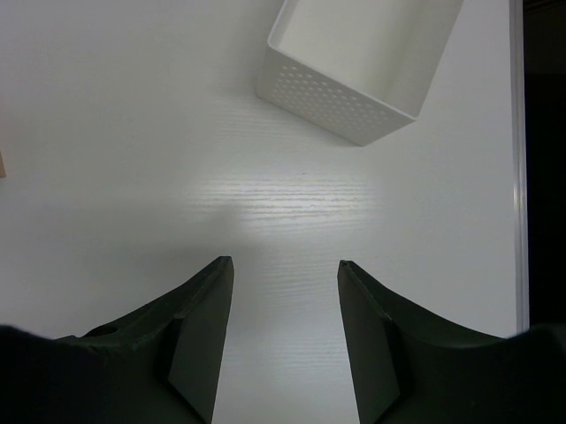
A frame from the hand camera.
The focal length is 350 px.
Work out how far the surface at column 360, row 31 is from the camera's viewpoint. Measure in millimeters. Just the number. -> 342
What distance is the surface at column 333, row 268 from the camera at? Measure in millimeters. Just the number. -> 339
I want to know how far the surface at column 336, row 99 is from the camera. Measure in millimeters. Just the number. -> 261
